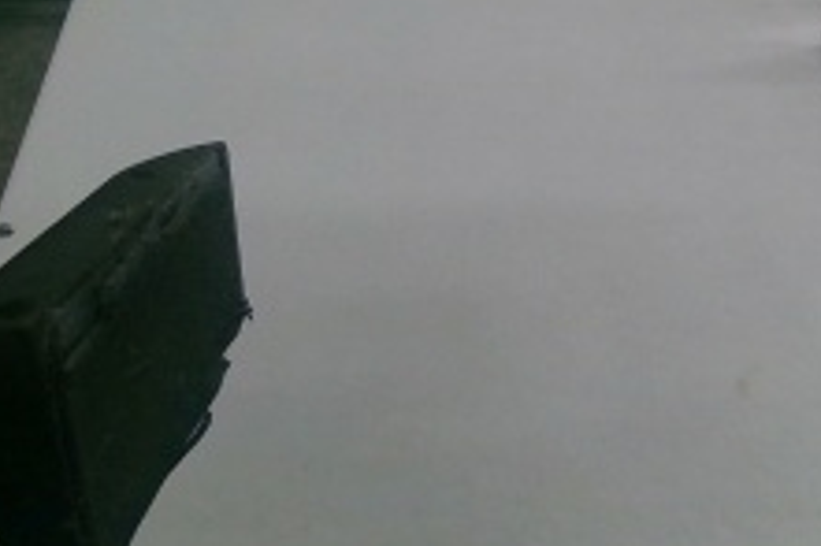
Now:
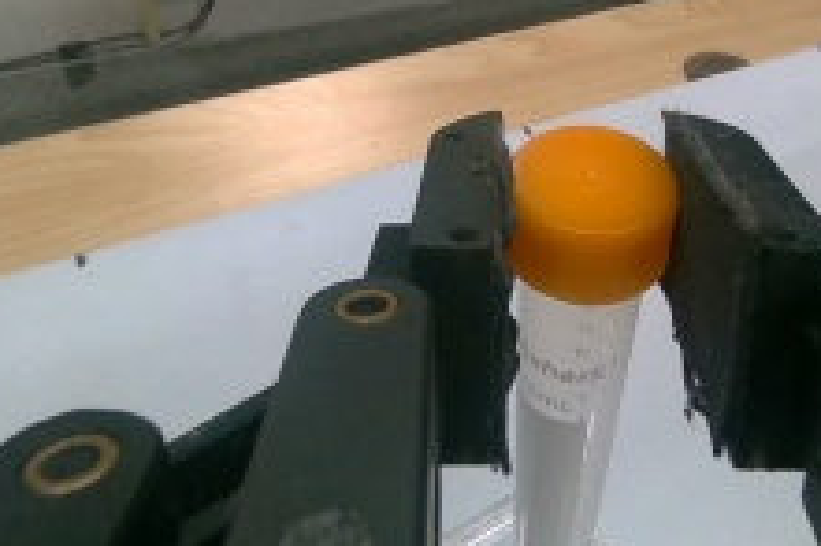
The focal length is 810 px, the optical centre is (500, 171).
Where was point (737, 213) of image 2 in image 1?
on the gripper
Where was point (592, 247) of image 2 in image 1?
moved
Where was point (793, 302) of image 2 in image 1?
on the gripper
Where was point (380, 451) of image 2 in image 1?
on the gripper
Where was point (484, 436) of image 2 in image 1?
on the gripper
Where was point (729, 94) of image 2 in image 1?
out of view
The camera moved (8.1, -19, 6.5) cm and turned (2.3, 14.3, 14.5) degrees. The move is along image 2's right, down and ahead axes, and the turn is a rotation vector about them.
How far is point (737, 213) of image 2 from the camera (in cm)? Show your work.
Match in image 1: it moves with the camera, so can't triangulate
Depth by eye ~ 7.8 cm
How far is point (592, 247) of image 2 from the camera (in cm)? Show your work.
Match in image 1: it moved, so can't triangulate
Depth by eye ~ 8.5 cm
